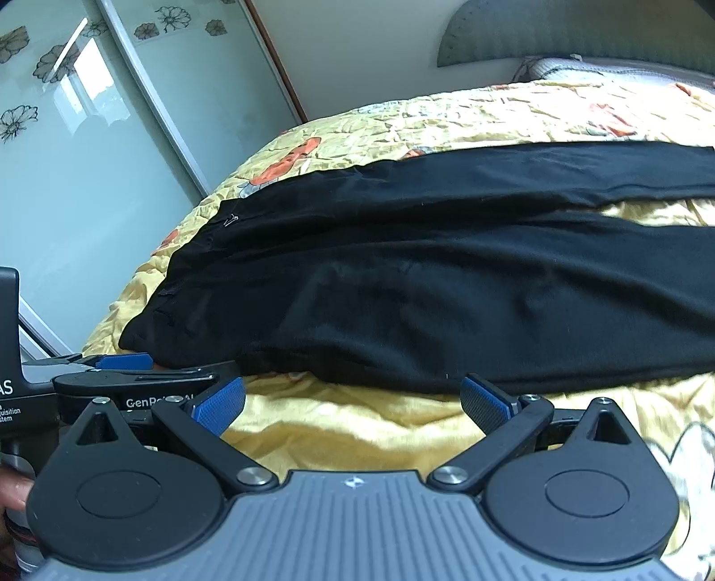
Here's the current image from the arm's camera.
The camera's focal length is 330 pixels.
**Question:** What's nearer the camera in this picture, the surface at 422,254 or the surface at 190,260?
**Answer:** the surface at 422,254

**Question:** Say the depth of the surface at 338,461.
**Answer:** 16.6 cm

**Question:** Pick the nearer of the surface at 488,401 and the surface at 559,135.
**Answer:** the surface at 488,401

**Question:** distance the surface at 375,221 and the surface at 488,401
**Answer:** 24.8 cm

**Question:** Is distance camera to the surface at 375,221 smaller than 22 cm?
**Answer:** nope

